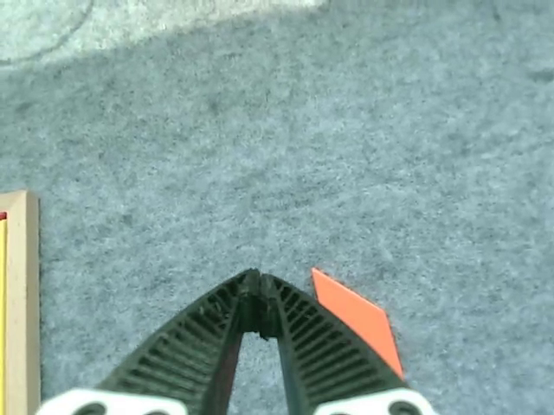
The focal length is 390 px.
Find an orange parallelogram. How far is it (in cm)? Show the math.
Pixel: (360, 315)
Opposite edges: (312, 270), (396, 347)
Size in pixels = sqrt((396 - 312)^2 + (347 - 270)^2) = 114 px
Real size: about 4.5 cm
Depth = focal length * real size / size in pixels = 390 * 4.5 / 114 = 15.4 cm
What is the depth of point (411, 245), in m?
0.173
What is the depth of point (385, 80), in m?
0.196
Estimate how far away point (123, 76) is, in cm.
20.6
